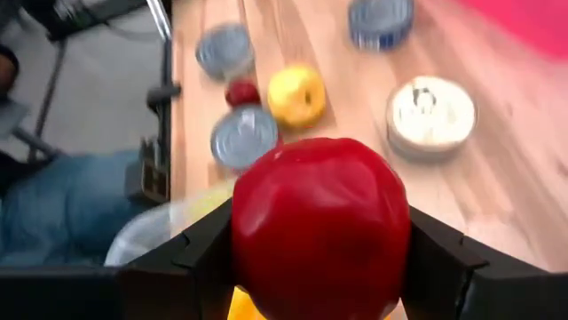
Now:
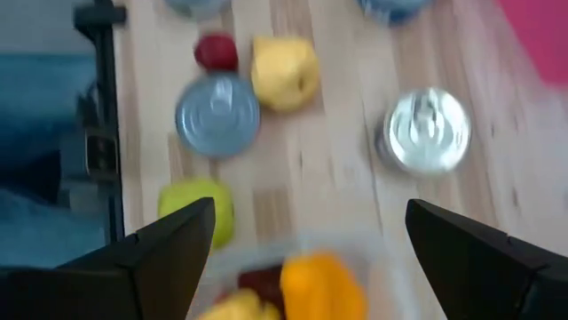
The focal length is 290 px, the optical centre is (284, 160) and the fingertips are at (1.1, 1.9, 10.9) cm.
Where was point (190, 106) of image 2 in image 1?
[222, 135]
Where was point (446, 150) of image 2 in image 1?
[454, 124]
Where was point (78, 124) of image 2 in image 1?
[139, 158]
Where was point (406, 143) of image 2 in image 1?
[412, 126]
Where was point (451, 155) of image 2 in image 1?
[460, 127]
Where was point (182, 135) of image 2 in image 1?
[217, 158]
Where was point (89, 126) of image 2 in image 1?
[146, 158]
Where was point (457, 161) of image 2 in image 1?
[469, 131]
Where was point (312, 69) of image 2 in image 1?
[316, 87]
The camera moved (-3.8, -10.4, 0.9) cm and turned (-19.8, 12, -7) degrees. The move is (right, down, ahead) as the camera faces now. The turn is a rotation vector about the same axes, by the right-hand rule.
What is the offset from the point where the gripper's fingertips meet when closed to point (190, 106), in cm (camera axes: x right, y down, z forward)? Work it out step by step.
In image 1: (222, 135)
Lens distortion: small
With the camera's turn undone = (222, 135) rotated by (19.8, -12, 7) degrees = (155, 7)
Shift in y = 7 - 106 = -99 px
Pixels from centre = 7 - 160 = -153 px
Depth = (focal length * move down - pixels from centre * move ahead) / shift = (290 * (-10.4) - (-153) * 0.9) / (-99) = (-3016 - (-137.7)) / (-99) = -2878.3 / (-99) = 29.1 cm
Right of the camera = (x - centre x) * depth / focal length = (190 - 284) * 29.1 / 290 = -9.4 cm
Down from the camera = (y - centre y) * depth / focal length = (106 - 160) * 29.1 / 290 = -5.4 cm
Offset = (right, down, depth) - fingertips = (-9.4, -5.4, 29.1) - (1.1, 1.9, 10.9) = (-10.5, -7.3, 18.2) cm
Between the fingers? no
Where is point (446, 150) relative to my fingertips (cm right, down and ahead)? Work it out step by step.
In image 1: (454, 124)
Lens distortion: small
With the camera's turn undone = (454, 124) rotated by (19.8, -12, 7) degrees = (400, 41)
Shift in y = 41 - 150 = -109 px
Pixels from centre = 41 - 160 = -119 px
Depth = (focal length * move down - pixels from centre * move ahead) / shift = (290 * (-10.4) - (-119) * 0.9) / (-109) = (-3016 - (-107.1)) / (-109) = -2908.9 / (-109) = 26.7 cm
Right of the camera ≈ 15.1 cm
Down from the camera ≈ -0.9 cm
Offset = (right, down, depth) - fingertips = (15.1, -0.9, 26.7) - (1.1, 1.9, 10.9) = (14.0, -2.8, 15.8) cm
Between the fingers? no
